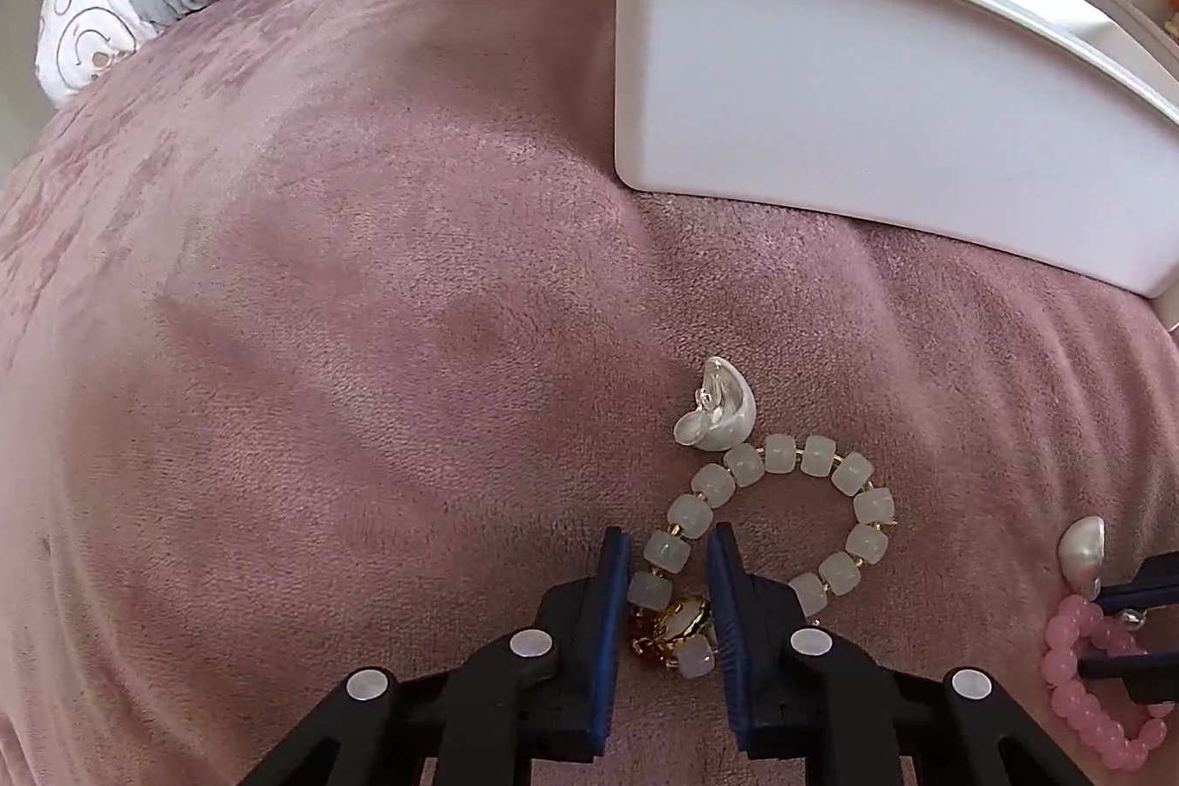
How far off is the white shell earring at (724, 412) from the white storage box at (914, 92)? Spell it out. One hundred eight millimetres.
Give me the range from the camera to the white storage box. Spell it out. One hundred nineteen millimetres.
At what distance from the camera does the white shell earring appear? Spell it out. One hundred thirty-four millimetres.
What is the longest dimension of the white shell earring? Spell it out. Twenty-three millimetres.
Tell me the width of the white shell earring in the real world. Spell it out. Sixteen millimetres.
